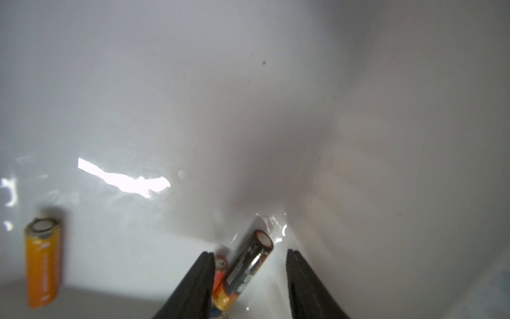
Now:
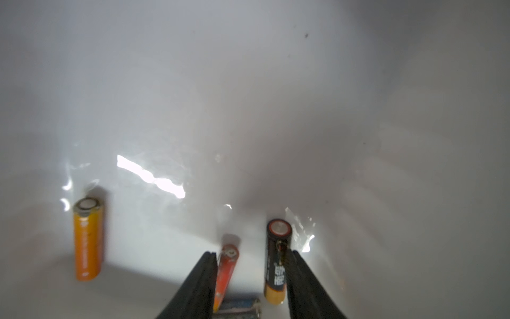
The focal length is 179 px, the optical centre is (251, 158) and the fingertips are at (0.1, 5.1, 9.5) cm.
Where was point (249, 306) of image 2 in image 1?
[217, 315]
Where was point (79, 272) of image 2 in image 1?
[34, 297]
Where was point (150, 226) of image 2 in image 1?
[114, 244]
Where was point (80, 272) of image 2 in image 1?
[38, 296]
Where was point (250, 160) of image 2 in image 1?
[215, 175]
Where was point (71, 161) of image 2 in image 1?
[18, 177]
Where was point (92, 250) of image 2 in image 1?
[51, 273]
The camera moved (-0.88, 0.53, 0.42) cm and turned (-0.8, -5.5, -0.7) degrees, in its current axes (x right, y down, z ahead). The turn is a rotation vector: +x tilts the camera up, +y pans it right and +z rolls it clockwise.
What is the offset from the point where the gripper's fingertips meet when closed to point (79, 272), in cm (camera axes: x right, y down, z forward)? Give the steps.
In image 1: (34, 297)
Lens distortion: small, but non-square pixels can throw off triangulation
Depth by eye ~ 9.2 cm
Right of the camera ~ -8.9 cm
Down from the camera ~ 5.4 cm
From the fingertips = (right, down, depth) - fingertips = (-8.9, 5.4, 9.2) - (0.1, 5.1, 9.5) = (-9.0, 0.3, -0.3) cm
Would the fingertips close on that exact spot? no
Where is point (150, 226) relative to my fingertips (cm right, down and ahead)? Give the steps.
In image 1: (114, 244)
Lens distortion: small
Without the rotation = (114, 244) rotated by (0.8, 5.5, 0.7) degrees = (139, 234)
Disparity in x = 139 - 150 = -11 px
Pixels from centre = 139 - 251 = -112 px
Depth = (focal length * move right - pixels from centre * move ahead) / disparity = (179 * (-0.88) - (-112) * 0.42) / (-11) = (-157.52 - (-47.04)) / (-11) = -110.48 / (-11) = 10.0 cm
Right of the camera ~ -5.6 cm
Down from the camera ~ 3.6 cm
From the fingertips = (right, down, depth) - fingertips = (-5.6, 3.6, 10.0) - (0.1, 5.1, 9.5) = (-5.7, -1.5, 0.5) cm
Would the fingertips close on that exact spot? no
